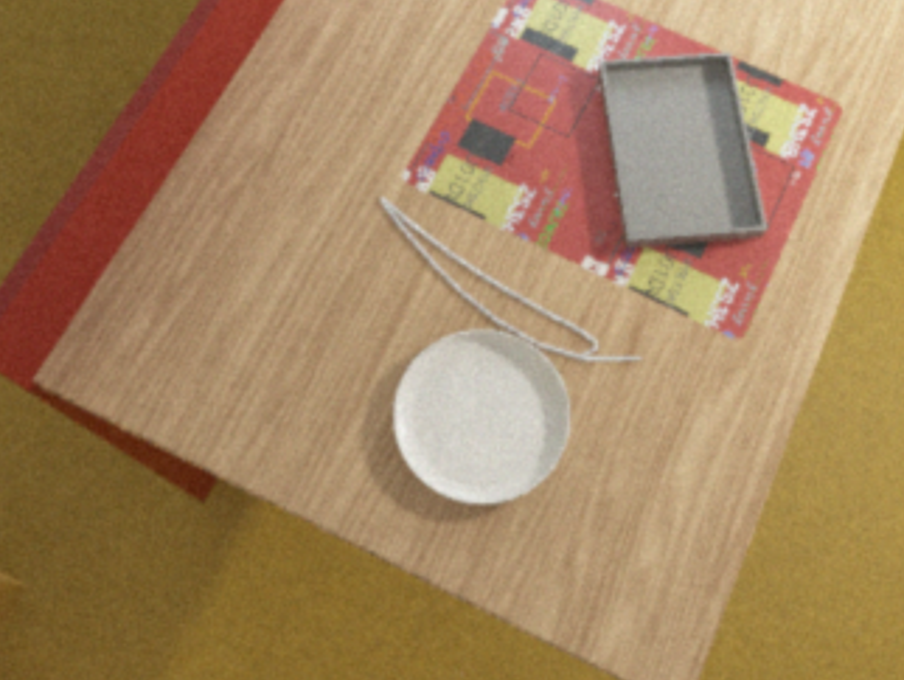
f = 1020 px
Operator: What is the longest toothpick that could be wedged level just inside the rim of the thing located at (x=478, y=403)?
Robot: ~17.9 cm
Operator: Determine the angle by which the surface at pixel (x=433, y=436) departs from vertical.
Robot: ~90 deg
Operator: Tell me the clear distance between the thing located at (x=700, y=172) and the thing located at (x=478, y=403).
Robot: ~16.0 cm
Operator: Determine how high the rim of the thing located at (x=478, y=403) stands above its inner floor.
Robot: ~1.4 cm
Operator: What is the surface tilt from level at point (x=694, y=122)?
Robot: ~0 deg
